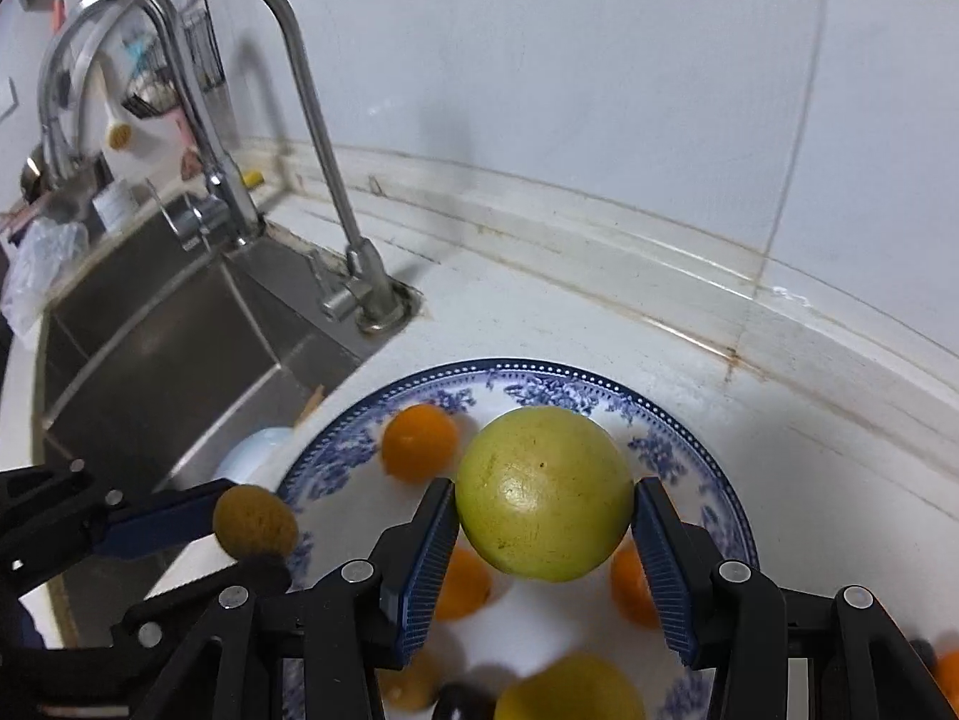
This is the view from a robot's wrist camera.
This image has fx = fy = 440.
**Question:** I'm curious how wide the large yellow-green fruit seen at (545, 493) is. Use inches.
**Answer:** ~1.8 inches

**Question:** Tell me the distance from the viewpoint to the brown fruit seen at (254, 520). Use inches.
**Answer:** ~4.1 inches

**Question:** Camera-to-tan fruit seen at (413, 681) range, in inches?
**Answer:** ~4.7 inches

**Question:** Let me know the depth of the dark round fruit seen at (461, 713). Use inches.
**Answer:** ~4.5 inches

